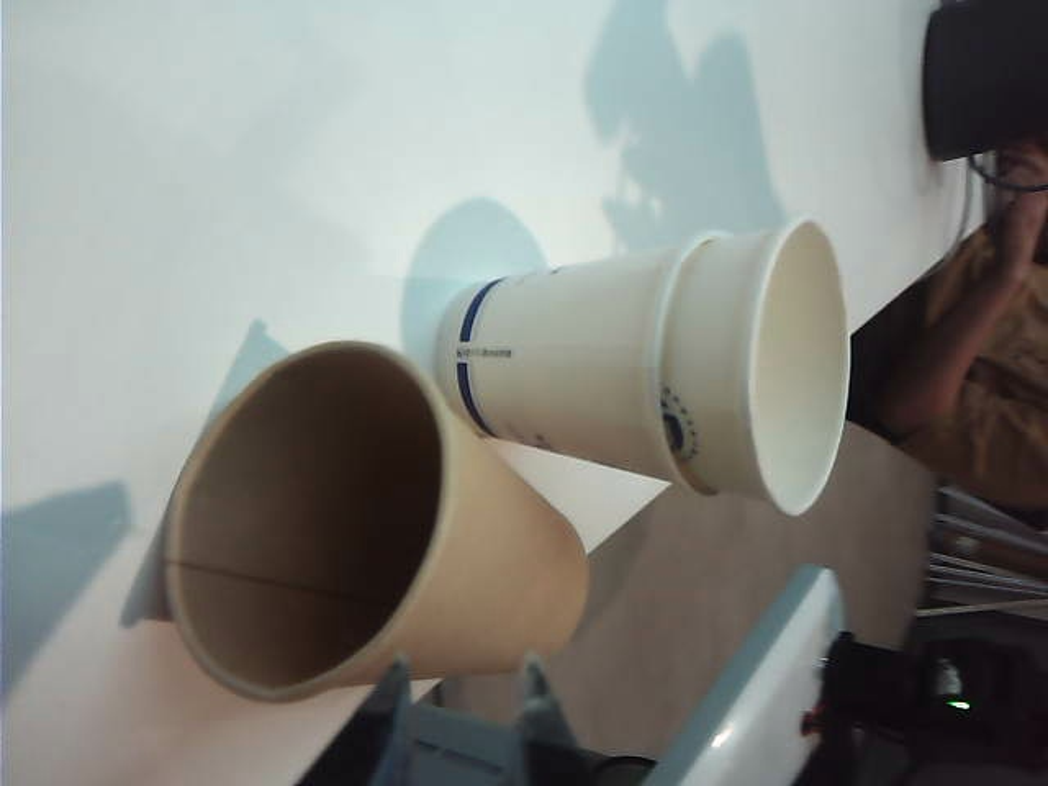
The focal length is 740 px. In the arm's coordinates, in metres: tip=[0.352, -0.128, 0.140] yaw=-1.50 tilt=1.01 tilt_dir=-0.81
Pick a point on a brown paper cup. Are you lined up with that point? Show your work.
Brown paper cup: at (347, 533)
Spot straight below the gripper: (103, 577)
Error right in the image ≈ 0.063 m
Error up in the image ≈ 0.006 m
Image right, in the arm's axes = (cos(yaw), sin(yaw)) = (cos(-1.50), sin(-1.50)) = (0.071, -0.997)
Image up, in the arm's axes = (-sin(yaw), cos(yaw)) = (0.997, 0.071)
Move = error right * image right + error up * image up = 0.063 * (0.071, -0.997) + 0.006 * (0.997, 0.071) = (0.010, -0.062) m
New position = tip + move = (0.352, -0.128) + (0.010, -0.062) = (0.362, -0.190) m
Length of the move = sqrt(0.010^2 + (-0.062)^2) = 0.063 m
Lined up (within 0.02 m)? 0.063 >= 0.02, so no
